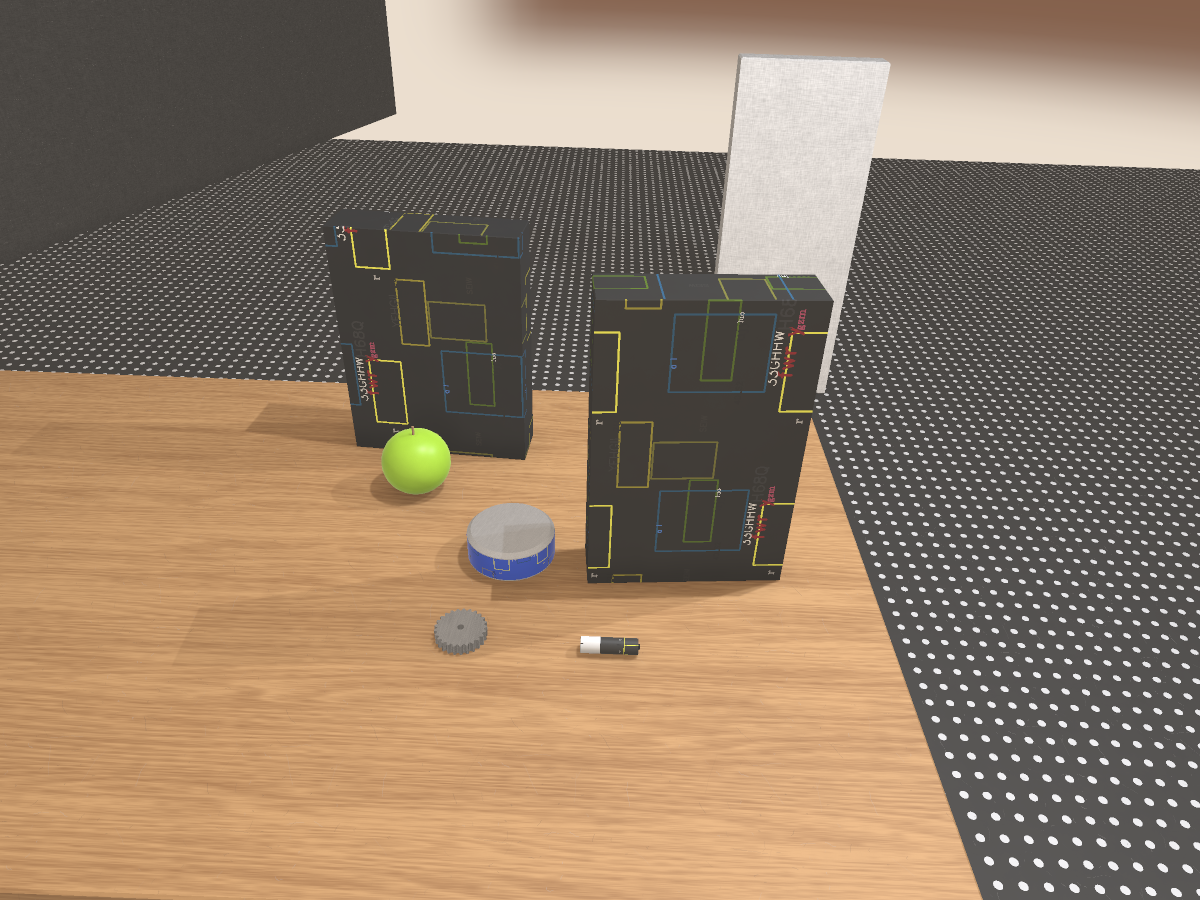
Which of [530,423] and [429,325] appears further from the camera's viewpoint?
[530,423]

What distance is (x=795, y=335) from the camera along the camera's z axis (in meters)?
0.668

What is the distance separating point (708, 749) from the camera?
2.132 ft

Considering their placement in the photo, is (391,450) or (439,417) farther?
(439,417)

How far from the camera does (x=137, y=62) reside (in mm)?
3713

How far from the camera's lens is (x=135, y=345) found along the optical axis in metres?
2.776

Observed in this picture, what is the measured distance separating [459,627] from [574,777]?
6.99 inches

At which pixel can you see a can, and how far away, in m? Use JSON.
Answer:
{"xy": [511, 541], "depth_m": 0.796}

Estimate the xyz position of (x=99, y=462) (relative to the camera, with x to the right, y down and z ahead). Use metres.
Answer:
(-0.561, 0.014, 0.945)

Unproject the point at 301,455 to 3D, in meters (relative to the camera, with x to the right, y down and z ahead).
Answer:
(-0.343, 0.006, 0.968)

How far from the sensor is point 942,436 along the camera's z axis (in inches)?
96.19

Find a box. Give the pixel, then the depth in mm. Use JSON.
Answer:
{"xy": [435, 327], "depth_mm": 889}

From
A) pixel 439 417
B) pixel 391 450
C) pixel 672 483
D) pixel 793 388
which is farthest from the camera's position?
pixel 439 417

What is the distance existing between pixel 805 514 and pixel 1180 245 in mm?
4013

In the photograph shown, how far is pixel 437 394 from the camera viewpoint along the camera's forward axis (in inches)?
36.80

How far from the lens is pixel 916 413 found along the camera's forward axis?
2549mm

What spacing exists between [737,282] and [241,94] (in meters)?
4.475

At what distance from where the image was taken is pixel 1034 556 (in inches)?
78.89

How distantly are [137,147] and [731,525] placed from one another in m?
4.014
